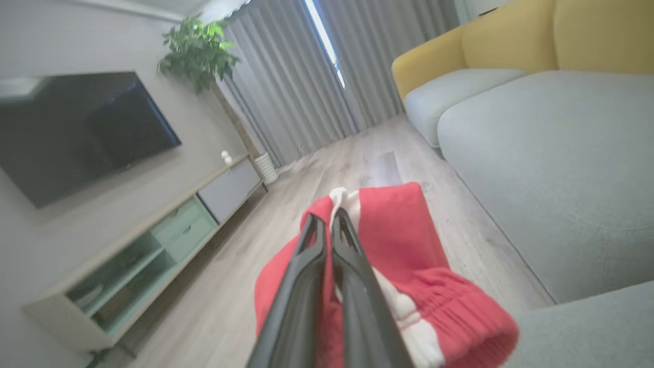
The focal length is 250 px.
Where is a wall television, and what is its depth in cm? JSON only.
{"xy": [77, 133], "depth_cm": 156.4}
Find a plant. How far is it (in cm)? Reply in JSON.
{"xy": [196, 51], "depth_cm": 249.5}
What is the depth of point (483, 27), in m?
1.70
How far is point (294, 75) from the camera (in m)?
3.33
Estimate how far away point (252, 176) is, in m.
2.72
